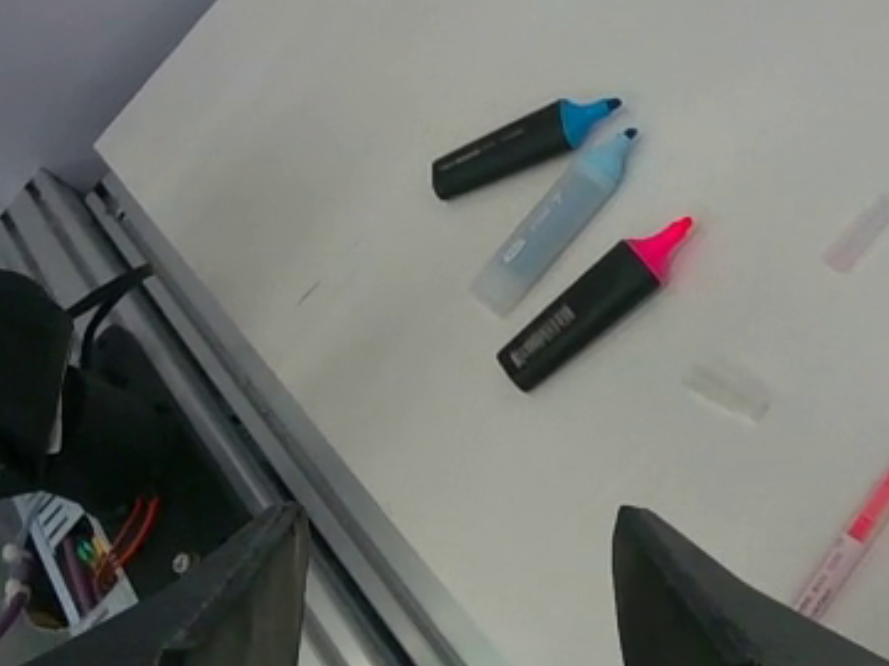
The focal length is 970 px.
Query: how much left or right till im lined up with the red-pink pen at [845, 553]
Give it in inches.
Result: 5.1 inches right, more or less.
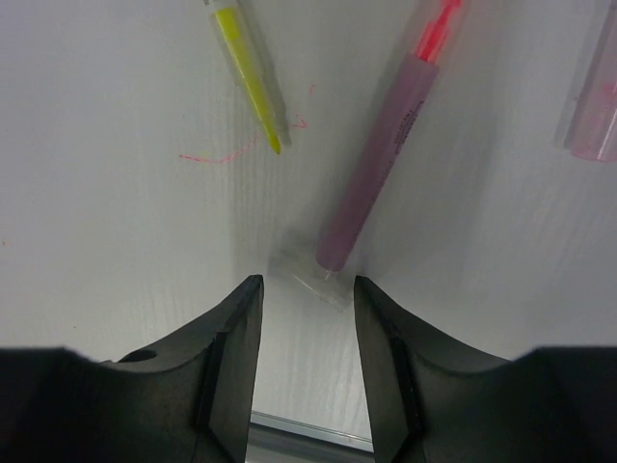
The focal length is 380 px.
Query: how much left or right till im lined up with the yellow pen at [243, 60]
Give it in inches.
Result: 0.8 inches left, more or less.
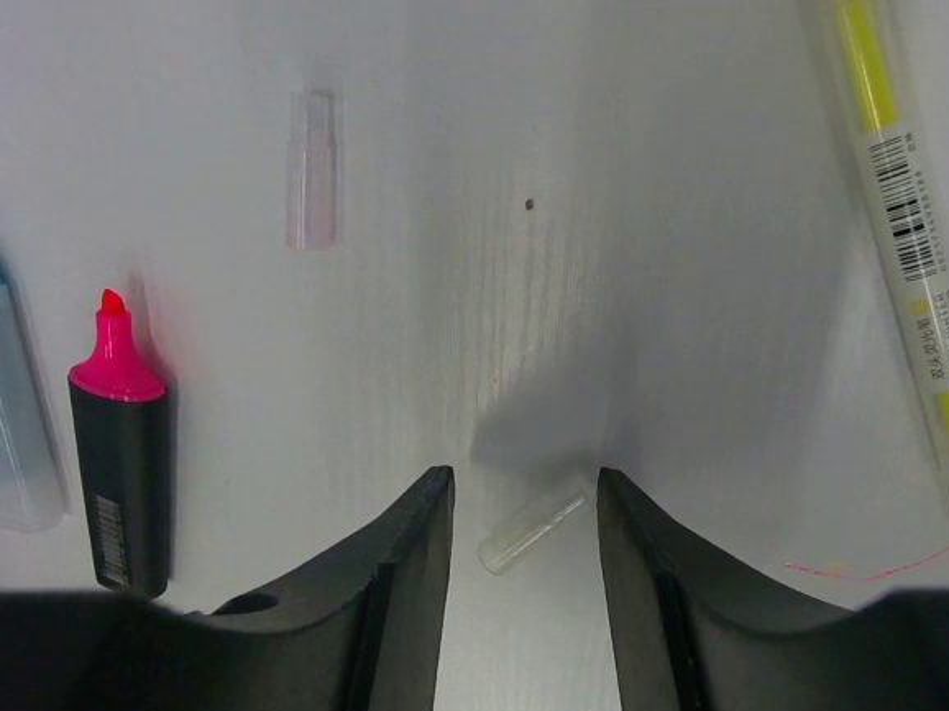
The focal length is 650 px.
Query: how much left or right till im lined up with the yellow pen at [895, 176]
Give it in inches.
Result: 2.6 inches right, more or less.
